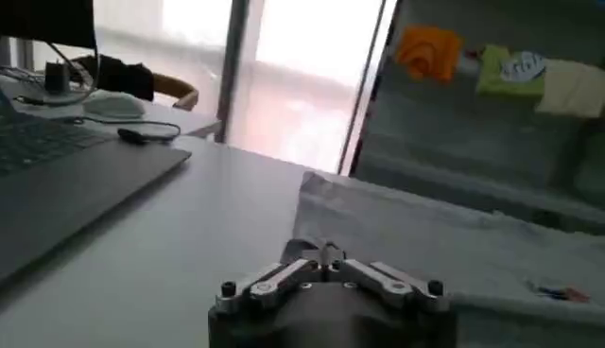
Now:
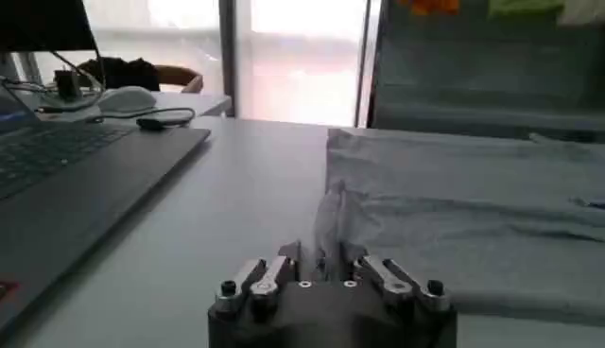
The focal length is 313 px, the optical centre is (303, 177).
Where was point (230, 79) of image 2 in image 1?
[225, 102]
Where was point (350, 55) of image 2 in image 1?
[345, 99]
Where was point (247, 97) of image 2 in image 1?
[239, 123]
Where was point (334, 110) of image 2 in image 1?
[321, 150]
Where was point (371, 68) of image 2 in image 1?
[363, 116]
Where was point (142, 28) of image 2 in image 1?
[149, 35]
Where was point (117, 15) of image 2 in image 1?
[127, 18]
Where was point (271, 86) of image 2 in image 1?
[265, 114]
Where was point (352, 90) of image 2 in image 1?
[342, 132]
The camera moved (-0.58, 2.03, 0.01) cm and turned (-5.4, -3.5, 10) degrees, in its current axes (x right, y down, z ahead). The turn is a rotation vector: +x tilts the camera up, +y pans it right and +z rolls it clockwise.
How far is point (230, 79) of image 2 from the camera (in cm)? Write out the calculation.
Match in image 1: (225, 102)
Lens distortion: small
With the camera's turn undone = (225, 102) rotated by (5.4, 3.5, -10) degrees = (229, 85)
Disparity in y = 85 − 79 = 6 px, too small to triangulate
Estimated depth ≈ 169.1 cm
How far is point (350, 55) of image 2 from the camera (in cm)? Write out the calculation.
Match in image 1: (345, 99)
Lens distortion: small
With the camera's turn undone = (345, 99) rotated by (5.4, 3.5, -10) degrees = (349, 58)
Disparity in y = 58 − 55 = 3 px, too small to triangulate
Estimated depth ≈ 152.6 cm
